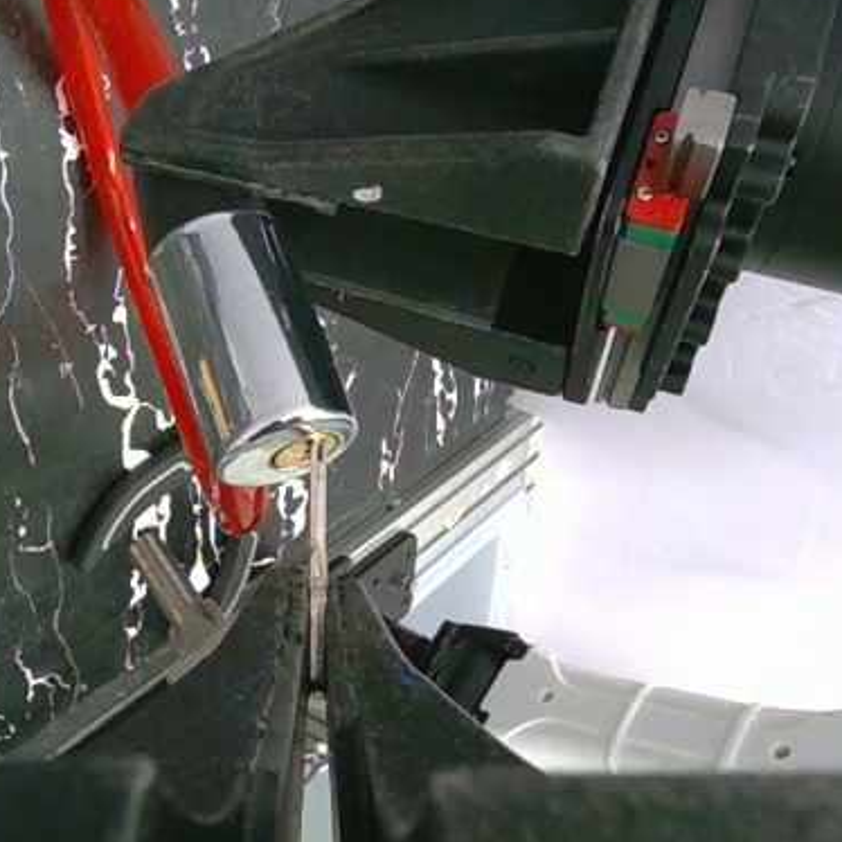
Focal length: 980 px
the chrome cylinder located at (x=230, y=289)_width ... 0.023 m
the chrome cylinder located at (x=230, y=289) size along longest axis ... 0.044 m
